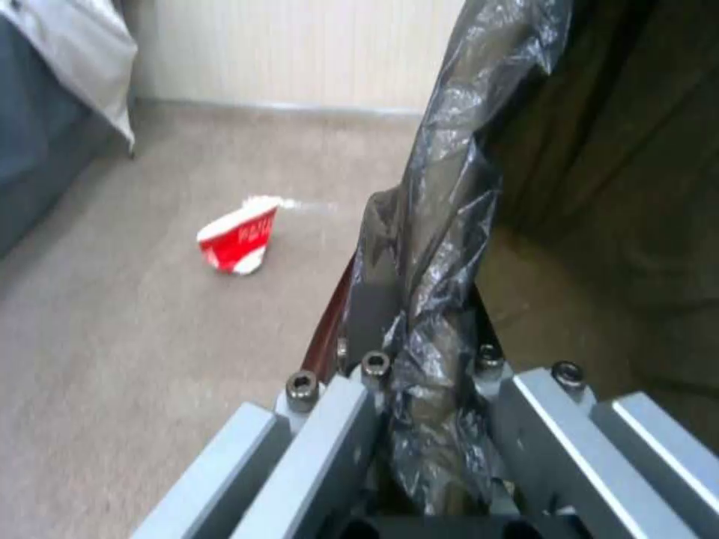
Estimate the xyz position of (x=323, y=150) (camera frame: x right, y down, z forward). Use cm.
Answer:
(-9.8, -25.1, 100.2)

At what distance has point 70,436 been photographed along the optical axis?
1.500 ft

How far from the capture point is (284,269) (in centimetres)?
69.9

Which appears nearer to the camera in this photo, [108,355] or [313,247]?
[108,355]

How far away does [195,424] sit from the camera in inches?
19.11

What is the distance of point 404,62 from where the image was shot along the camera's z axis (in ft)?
3.673

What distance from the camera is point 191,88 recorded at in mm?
1092

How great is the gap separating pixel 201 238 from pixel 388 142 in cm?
62.0

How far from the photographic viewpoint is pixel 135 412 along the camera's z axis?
1.597 ft

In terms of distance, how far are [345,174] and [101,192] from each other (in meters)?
0.550

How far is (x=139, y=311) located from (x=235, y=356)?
179mm

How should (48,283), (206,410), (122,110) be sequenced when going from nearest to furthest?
(206,410) → (48,283) → (122,110)

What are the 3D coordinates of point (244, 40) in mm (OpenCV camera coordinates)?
(-331, -500, 1047)

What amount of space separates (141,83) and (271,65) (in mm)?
385

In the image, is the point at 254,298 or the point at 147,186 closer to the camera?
the point at 254,298

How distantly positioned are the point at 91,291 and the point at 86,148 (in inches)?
14.10

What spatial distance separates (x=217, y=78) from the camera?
1.085m

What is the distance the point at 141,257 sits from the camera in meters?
0.677

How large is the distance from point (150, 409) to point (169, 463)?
0.238 ft

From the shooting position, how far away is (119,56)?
0.783m

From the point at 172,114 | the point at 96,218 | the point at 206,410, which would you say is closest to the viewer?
the point at 206,410

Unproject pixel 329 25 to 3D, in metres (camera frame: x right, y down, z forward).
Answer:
(-0.086, -0.535, 1.050)

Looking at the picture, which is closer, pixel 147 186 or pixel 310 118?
pixel 147 186
